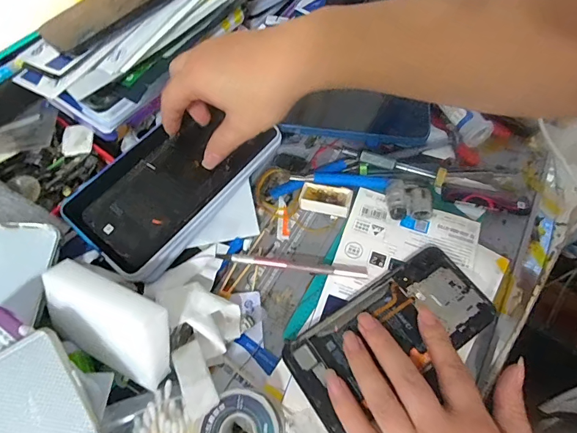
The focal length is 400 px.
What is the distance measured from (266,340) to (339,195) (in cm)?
14.9

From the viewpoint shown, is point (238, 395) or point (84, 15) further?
point (84, 15)

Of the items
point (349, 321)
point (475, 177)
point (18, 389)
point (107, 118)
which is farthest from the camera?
point (475, 177)

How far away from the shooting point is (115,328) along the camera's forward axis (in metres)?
0.269

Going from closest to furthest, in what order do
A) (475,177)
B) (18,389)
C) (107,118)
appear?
(18,389) → (107,118) → (475,177)

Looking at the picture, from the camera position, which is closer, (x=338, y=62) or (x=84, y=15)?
(x=338, y=62)

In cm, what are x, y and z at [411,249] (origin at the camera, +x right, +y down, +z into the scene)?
(10.9, 3.0, 35.1)

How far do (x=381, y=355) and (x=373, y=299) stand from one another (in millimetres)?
50

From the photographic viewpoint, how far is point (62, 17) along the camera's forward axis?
38.0cm

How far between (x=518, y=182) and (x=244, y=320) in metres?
0.299

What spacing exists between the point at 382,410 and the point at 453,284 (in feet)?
0.403

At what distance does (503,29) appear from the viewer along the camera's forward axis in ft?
0.775

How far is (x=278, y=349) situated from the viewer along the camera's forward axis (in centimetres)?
32.0

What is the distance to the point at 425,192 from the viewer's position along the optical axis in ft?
1.166

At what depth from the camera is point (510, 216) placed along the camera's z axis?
37.0 cm

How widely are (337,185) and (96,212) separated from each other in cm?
21.8

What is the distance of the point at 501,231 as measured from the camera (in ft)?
1.204

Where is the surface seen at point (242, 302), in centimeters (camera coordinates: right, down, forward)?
(-3.8, 7.3, 33.4)

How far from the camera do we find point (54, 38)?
0.379 m

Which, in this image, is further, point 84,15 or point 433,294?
point 84,15

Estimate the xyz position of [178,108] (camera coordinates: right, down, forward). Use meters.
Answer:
(-0.089, -0.088, 0.323)

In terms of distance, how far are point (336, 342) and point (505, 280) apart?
158 mm

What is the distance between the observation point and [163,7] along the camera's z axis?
0.358 meters
